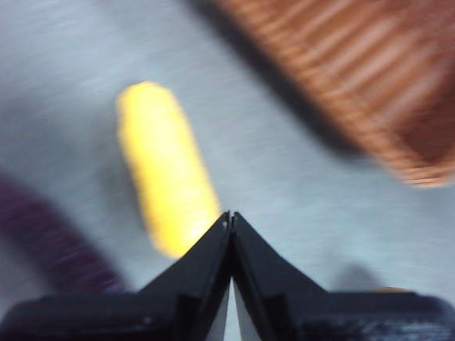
Prompt: How far would the fingers have to move in a straight line to touch the wide reddish-brown woven wicker basket located at (386, 61)? Round it.
Response: Roughly 31 cm.

Prompt: The dark purple eggplant located at (72, 266) is how far from the camera? Round it.
Response: Looks like 24 cm.

Prompt: Is the arm lined up on the dark purple eggplant located at (72, 266), give or take 5 cm?
Response: No.

